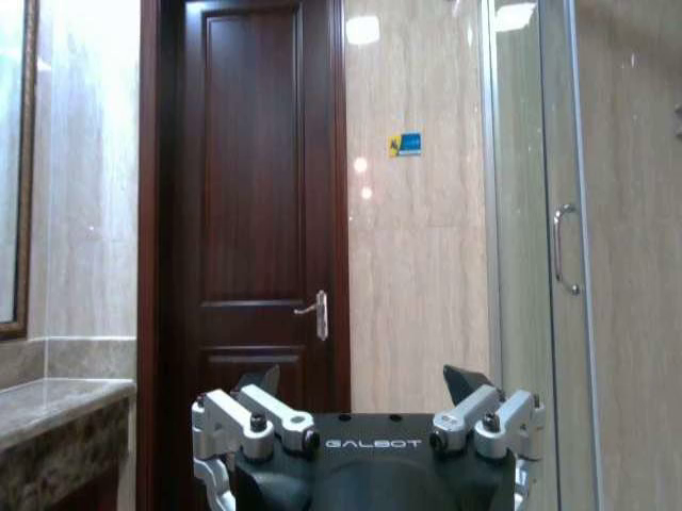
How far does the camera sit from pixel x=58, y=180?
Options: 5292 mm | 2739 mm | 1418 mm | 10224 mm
1418 mm
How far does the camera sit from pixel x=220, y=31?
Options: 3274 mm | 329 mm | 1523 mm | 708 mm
1523 mm
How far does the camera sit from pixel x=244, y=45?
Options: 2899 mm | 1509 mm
1509 mm
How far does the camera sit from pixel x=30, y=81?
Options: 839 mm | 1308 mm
1308 mm
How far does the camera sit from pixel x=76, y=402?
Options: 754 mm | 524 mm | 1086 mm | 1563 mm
1086 mm
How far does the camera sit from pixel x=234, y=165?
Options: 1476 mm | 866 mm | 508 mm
1476 mm
